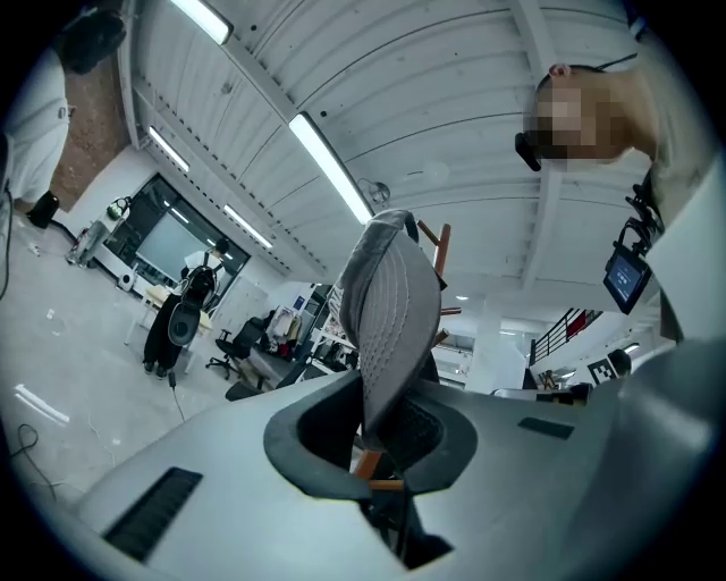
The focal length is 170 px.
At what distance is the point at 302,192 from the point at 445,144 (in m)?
1.856

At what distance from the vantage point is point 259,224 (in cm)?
322.5

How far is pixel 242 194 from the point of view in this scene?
8.127 ft

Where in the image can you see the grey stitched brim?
(391,319)

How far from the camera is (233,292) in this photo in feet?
12.432

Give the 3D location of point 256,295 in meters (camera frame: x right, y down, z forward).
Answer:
(-2.866, 0.182, 4.302)

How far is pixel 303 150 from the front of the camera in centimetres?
155.3

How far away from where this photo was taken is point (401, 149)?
124.6cm

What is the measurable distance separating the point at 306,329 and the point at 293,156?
5.309 m

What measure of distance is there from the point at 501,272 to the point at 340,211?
2.371 meters

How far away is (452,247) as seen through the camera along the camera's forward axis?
2.007 metres

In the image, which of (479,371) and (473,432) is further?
(479,371)

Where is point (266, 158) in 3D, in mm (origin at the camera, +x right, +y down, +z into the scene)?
(-1255, -1728, 1769)

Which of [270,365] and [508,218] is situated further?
[270,365]

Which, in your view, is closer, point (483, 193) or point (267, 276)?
point (483, 193)

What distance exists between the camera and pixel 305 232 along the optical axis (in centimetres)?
299.0

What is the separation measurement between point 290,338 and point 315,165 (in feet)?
16.046

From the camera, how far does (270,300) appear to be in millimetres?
4665
